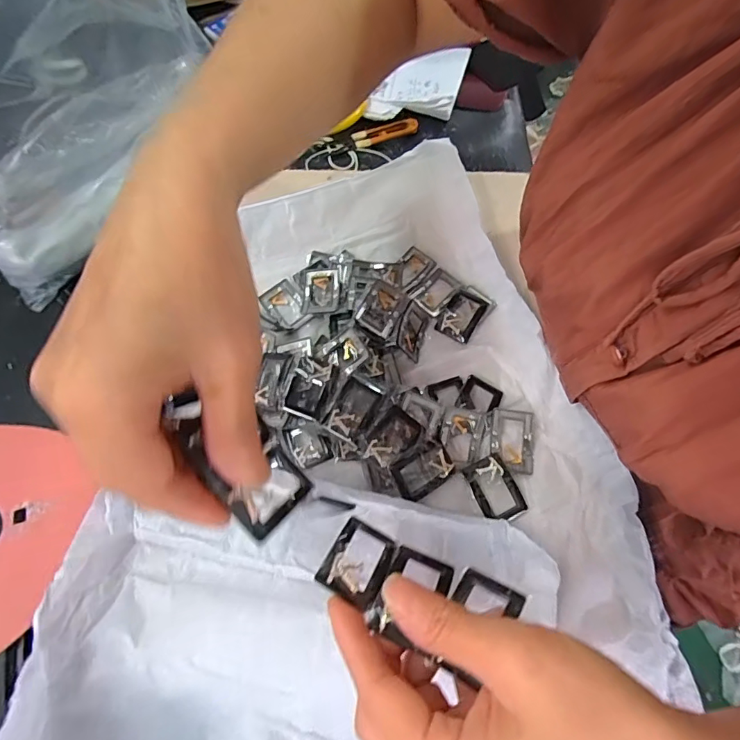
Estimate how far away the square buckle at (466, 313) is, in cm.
36.5
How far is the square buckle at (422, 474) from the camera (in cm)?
30.0
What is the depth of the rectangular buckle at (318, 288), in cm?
36.2
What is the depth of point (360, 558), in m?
0.216
